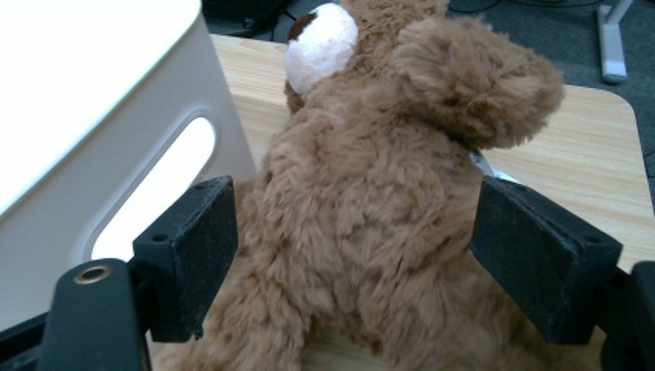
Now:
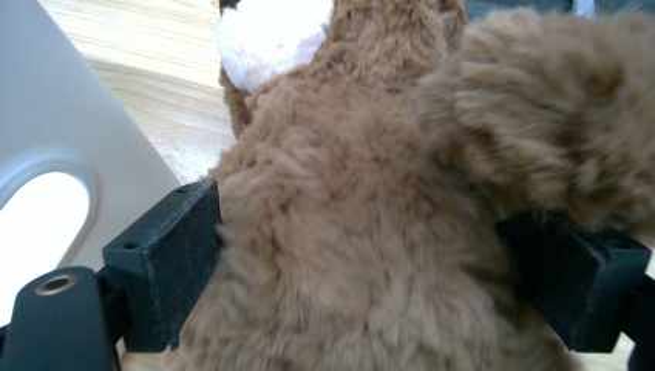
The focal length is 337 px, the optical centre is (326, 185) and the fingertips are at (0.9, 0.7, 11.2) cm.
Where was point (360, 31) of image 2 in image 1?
[375, 47]
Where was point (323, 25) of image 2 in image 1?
[351, 45]
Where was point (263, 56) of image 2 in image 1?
[313, 67]
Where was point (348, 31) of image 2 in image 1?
[367, 47]
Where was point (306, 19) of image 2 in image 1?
[340, 41]
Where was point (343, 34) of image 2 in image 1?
[364, 49]
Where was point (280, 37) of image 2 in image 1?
[324, 54]
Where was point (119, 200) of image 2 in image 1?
[230, 148]
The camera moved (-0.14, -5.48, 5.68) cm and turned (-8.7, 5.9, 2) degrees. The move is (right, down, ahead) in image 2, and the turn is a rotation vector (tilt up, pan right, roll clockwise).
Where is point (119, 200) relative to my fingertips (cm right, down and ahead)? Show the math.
Match in image 1: (230, 148)
Lens distortion: small
Corrected for the turn = (230, 148) rotated by (8.7, -5.9, -2) degrees = (185, 97)
Shift in y = 97 - 200 = -103 px
Pixels from centre = 97 - 185 = -88 px
Depth = (focal length * move down - pixels from centre * move ahead) / shift = (337 * (-5.48) - (-88) * 5.68) / (-103) = (-1846.76 - (-499.84)) / (-103) = -1346.92 / (-103) = 13.1 cm
Right of the camera = (x - centre x) * depth / focal length = (119 - 326) * 13.1 / 337 = -8.0 cm
Down from the camera = (y - centre y) * depth / focal length = (200 - 185) * 13.1 / 337 = 0.6 cm
From the fingertips = (right, down, depth) - fingertips = (-8.0, 0.6, 13.1) - (0.9, 0.7, 11.2) = (-8.9, -0.1, 1.9) cm
Between the fingers? no
